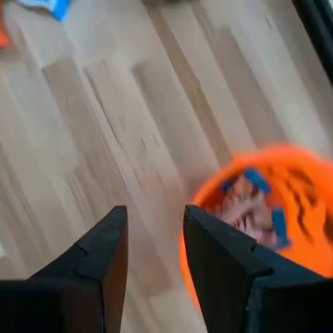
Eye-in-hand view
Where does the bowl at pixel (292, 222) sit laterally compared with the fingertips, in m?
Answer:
right: 0.153 m
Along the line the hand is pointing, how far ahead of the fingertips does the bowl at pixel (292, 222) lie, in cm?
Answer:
16.9 cm
